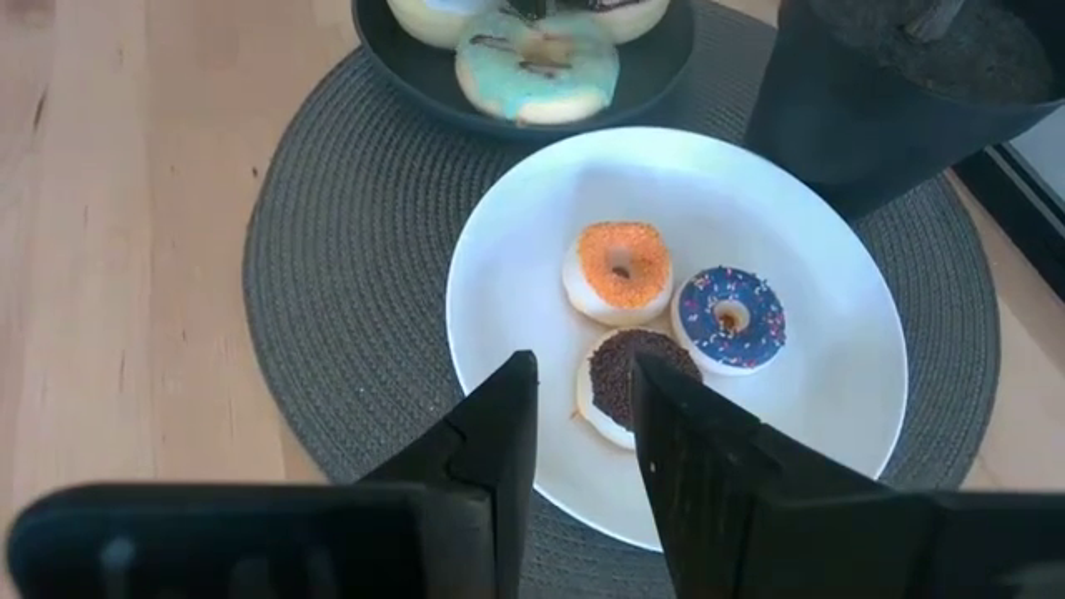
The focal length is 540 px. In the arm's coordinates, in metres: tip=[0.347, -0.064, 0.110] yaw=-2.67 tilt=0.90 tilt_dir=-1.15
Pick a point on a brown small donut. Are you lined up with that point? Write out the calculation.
Brown small donut: at (609, 370)
Spot straight below the gripper: (542, 488)
Offset right in the image ≈ 0.026 m
Offset up in the image ≈ 0.044 m
Image right, in the arm's axes = (cos(yaw), sin(yaw)) = (cos(-2.67), sin(-2.67)) = (-0.891, -0.454)
Image up, in the arm's axes = (-sin(yaw), cos(yaw)) = (0.454, -0.891)
Move = offset right · image right + offset up · image up = 0.026 · (-0.891, -0.454) + 0.044 · (0.454, -0.891) = (-0.003, -0.051) m
New position = tip + move = (0.347, -0.064) + (-0.003, -0.051) = (0.344, -0.115) m
Distance to move = √((-0.003)² + (-0.051)²) = 0.051 m
Lined up (within 0.02 m)? 0.051 ≥ 0.02, so no
